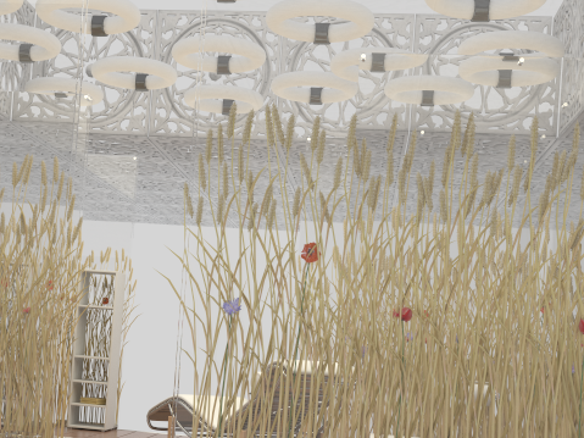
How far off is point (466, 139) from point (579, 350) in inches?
31.4

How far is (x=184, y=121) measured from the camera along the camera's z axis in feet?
34.0

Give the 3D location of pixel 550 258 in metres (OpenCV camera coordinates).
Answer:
(0.86, 0.13, 3.72)

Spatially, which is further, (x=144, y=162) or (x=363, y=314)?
(x=144, y=162)

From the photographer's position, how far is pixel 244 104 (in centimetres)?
386

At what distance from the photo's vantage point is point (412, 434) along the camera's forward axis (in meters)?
3.68

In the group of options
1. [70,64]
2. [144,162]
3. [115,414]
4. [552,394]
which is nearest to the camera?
[552,394]

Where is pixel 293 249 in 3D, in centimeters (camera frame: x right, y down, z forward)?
(0, 11, 379)

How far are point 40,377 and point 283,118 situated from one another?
200 centimetres

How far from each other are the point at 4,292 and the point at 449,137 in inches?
94.7

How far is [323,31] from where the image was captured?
3876 mm

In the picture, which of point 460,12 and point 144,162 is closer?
point 460,12

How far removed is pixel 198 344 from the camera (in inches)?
148

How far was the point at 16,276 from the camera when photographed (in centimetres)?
512

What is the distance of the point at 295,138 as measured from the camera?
12.6 ft

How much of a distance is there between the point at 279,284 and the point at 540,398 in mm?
946

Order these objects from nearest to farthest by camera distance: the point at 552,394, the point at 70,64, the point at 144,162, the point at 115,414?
1. the point at 552,394
2. the point at 70,64
3. the point at 115,414
4. the point at 144,162

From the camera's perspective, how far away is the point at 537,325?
12.1ft

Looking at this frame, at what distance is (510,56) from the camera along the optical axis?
382cm

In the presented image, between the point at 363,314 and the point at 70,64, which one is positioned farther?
the point at 70,64

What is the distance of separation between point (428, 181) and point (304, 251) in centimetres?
48

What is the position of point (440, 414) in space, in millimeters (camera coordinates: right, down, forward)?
(499, 658, 3681)

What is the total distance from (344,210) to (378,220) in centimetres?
12
